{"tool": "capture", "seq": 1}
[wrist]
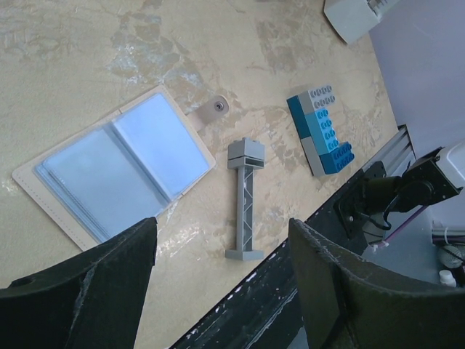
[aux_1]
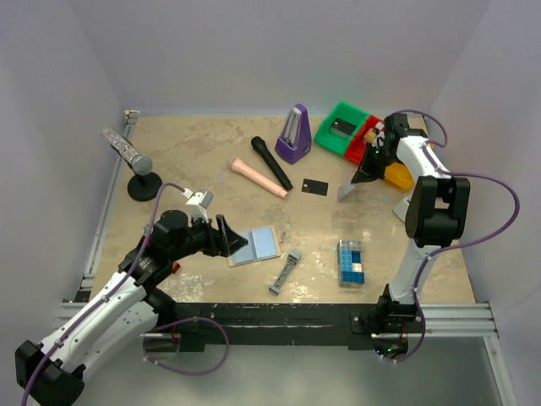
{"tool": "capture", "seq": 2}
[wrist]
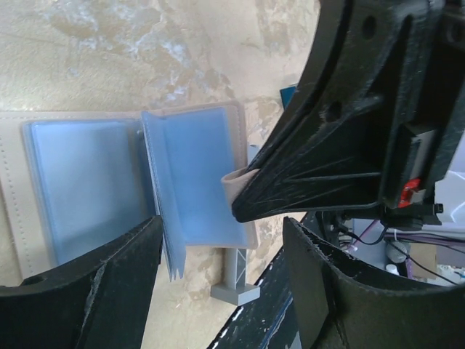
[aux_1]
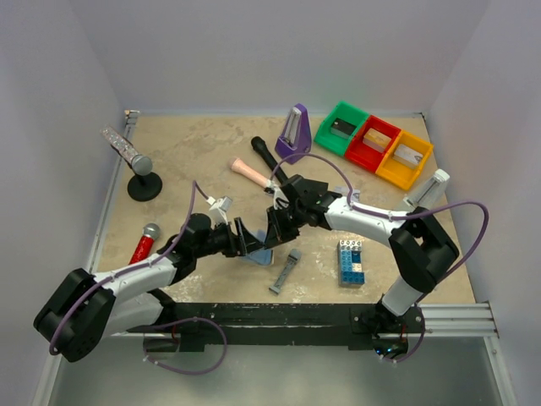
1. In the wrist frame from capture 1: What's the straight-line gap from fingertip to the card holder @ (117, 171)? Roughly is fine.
0.14m
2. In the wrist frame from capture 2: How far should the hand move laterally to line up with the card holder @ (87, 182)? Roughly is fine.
left 0.08m
